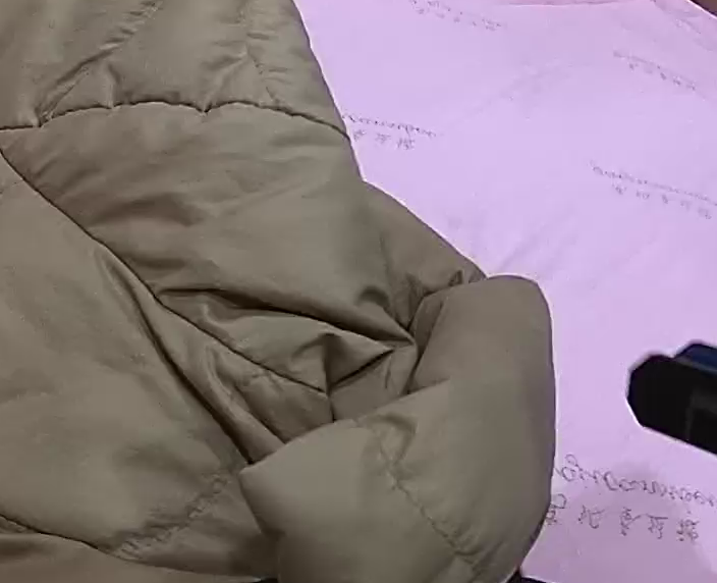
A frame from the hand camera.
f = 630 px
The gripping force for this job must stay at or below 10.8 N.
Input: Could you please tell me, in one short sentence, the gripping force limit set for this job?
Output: The gripping force limit is 10.8 N.
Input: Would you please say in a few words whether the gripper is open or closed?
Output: Unclear; only partly visible
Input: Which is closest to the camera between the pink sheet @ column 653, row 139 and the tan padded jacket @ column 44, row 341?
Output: Pretty sure it's the tan padded jacket.
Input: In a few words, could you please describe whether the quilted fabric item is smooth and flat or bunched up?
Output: Bunched up and creased
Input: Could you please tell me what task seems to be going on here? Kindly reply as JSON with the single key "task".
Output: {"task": "handling or folding a padded garment"}
